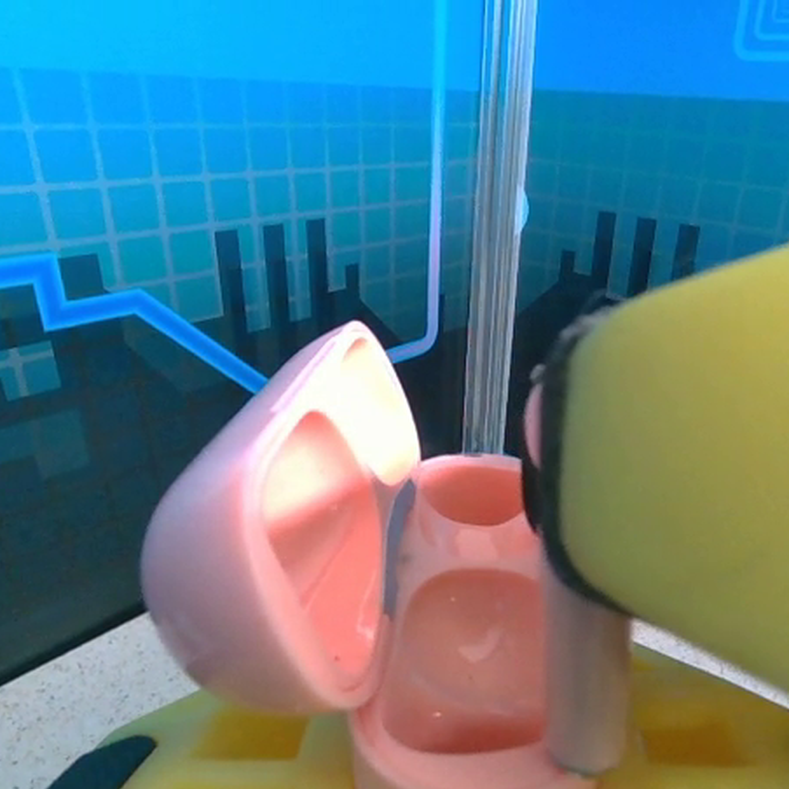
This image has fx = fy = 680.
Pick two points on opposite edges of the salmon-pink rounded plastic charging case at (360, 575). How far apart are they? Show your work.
Real span ≈ 4.3 cm
Opposite edges: (213, 441), (594, 788)
Apparent span = √((594 - 213)² + (788 - 441)²) = 515 px
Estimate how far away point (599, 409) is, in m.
0.041
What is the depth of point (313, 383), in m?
0.072
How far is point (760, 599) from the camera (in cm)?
3.3
